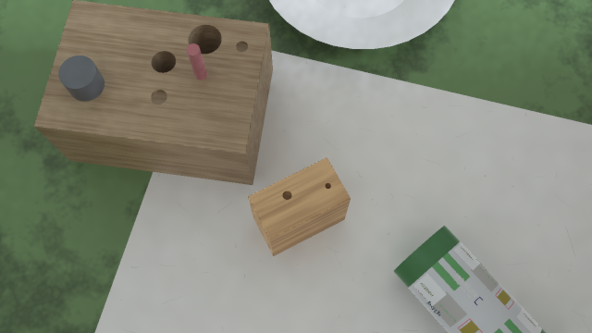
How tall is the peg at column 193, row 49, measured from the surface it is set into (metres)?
0.03
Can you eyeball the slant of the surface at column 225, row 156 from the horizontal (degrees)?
90
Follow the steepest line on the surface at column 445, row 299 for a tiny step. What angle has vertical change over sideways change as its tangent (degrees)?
40
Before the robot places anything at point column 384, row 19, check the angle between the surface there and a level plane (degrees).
24
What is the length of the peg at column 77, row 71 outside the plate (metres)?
0.02
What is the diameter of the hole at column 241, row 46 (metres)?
0.01
